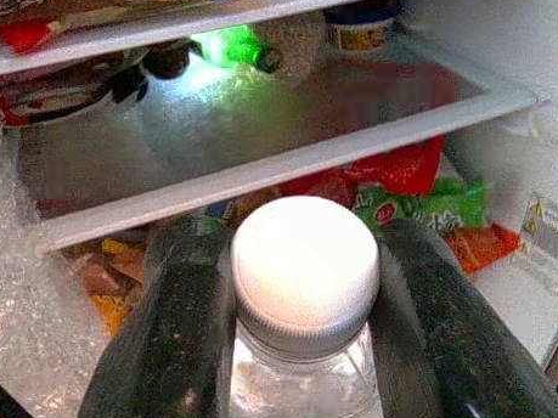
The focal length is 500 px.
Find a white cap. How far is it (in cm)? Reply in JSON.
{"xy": [304, 255], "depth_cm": 8.5}
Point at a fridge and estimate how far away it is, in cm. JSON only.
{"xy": [534, 17], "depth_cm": 39.4}
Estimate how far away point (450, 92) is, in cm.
47.5
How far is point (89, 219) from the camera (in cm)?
36.5
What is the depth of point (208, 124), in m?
0.493
